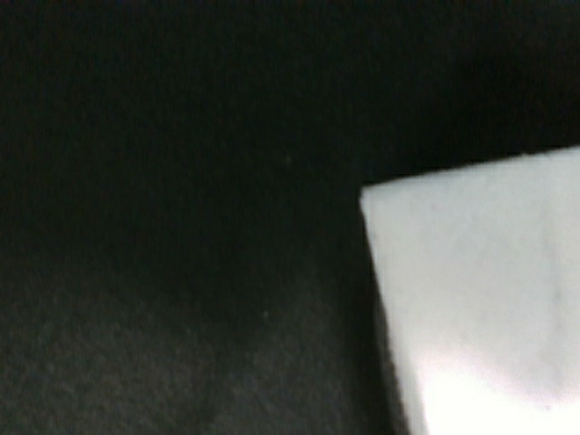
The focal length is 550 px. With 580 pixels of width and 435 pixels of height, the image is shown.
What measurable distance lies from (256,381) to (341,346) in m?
0.017

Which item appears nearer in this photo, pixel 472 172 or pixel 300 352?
pixel 472 172

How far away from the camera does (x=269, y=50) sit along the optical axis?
0.104 m

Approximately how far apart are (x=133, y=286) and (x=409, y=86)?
0.064 meters

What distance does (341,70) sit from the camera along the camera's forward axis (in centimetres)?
10.3

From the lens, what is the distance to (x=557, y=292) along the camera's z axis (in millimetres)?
81

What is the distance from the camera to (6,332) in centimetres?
10.6

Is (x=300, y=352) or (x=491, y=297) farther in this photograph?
(x=300, y=352)

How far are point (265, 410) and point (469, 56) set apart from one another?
0.250ft

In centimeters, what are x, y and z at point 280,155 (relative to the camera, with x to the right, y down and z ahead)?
(-0.2, -1.2, 10.4)

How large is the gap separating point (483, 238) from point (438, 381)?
0.022 metres

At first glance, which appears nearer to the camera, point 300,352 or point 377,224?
point 377,224

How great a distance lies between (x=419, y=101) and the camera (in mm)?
103

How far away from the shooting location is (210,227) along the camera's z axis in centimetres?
10.4

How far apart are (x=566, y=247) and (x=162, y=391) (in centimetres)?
7.4

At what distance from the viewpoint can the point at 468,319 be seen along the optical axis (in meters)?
0.081

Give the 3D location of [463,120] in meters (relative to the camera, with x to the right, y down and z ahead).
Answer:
(0.032, -0.018, 0.103)

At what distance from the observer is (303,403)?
0.341ft

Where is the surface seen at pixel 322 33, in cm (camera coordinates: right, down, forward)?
(0.6, -3.5, 10.4)

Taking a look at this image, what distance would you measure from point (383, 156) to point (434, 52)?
0.070 feet

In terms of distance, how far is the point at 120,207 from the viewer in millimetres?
105
